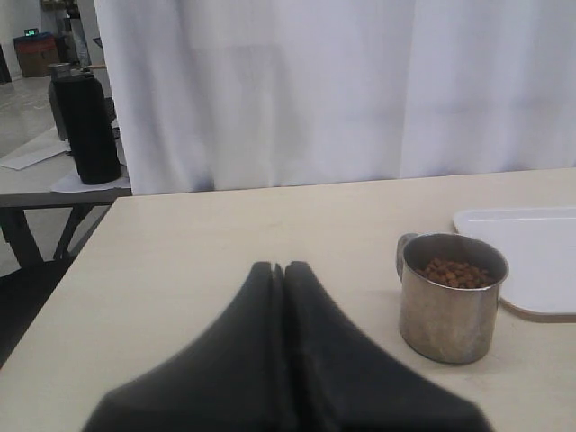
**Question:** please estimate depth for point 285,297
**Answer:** about 10.0 centimeters

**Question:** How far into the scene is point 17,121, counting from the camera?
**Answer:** about 346.5 centimeters

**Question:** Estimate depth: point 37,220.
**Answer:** about 110.0 centimeters

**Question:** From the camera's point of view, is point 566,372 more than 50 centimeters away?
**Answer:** nope

